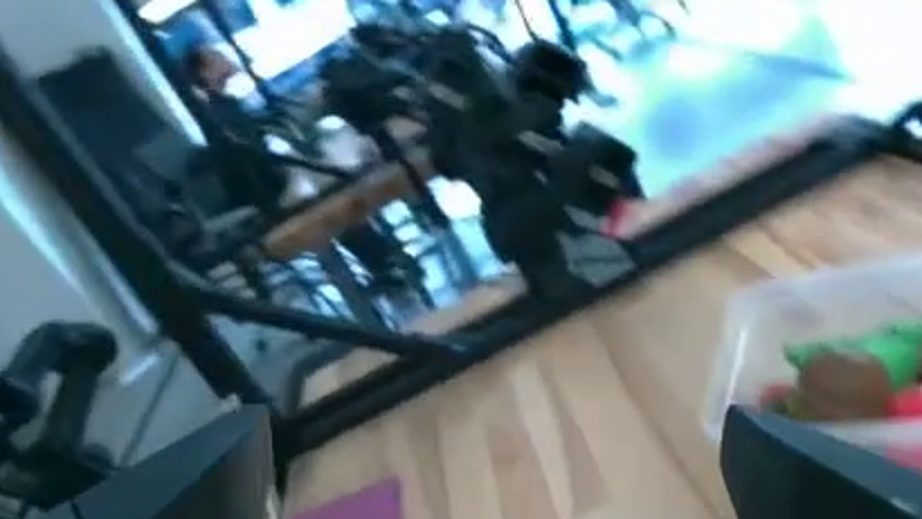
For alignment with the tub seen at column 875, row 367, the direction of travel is right.
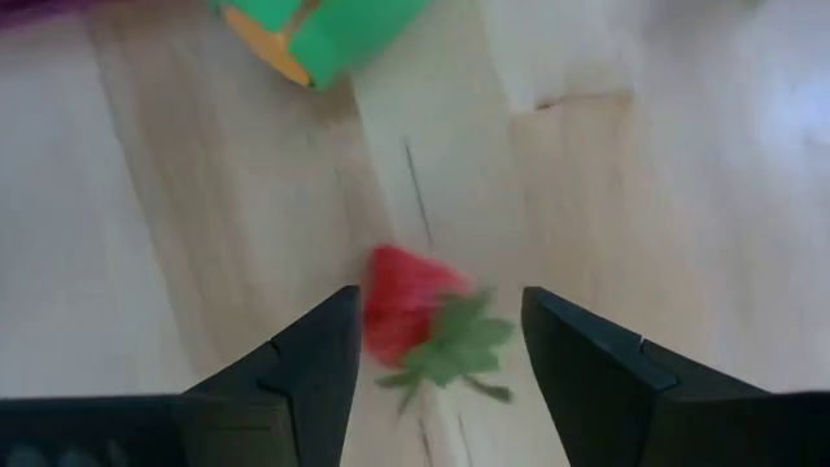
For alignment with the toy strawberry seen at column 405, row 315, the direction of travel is left.
